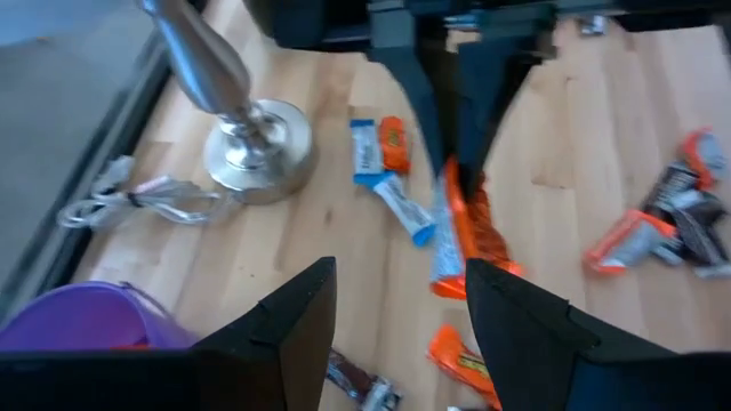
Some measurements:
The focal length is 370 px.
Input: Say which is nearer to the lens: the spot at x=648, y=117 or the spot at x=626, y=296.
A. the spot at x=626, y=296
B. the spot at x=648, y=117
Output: A. the spot at x=626, y=296
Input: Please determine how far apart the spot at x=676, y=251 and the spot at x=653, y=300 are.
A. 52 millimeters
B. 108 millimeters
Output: A. 52 millimeters
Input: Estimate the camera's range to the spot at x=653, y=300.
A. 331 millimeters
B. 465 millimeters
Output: A. 331 millimeters
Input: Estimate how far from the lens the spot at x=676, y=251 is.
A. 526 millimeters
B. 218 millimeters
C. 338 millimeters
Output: C. 338 millimeters
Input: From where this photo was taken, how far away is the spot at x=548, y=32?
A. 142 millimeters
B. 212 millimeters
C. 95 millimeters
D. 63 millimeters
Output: A. 142 millimeters
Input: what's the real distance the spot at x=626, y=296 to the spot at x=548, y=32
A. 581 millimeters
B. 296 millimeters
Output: B. 296 millimeters
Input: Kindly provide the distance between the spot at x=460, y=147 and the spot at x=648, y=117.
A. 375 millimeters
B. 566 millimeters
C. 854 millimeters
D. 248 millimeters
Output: A. 375 millimeters
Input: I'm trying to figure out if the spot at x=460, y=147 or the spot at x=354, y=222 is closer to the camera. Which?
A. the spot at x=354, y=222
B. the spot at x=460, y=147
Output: B. the spot at x=460, y=147
